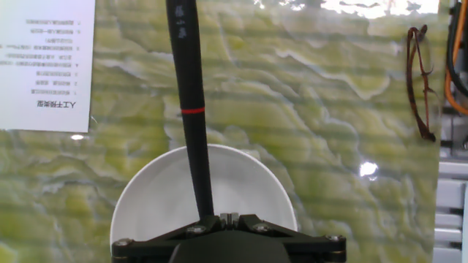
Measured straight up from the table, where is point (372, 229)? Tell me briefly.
Its height is 0.0 cm.
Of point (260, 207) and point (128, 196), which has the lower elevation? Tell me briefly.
Point (260, 207) is lower.
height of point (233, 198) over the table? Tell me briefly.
Its height is 1.7 cm.
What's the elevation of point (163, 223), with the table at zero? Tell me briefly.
Its height is 2.7 cm.
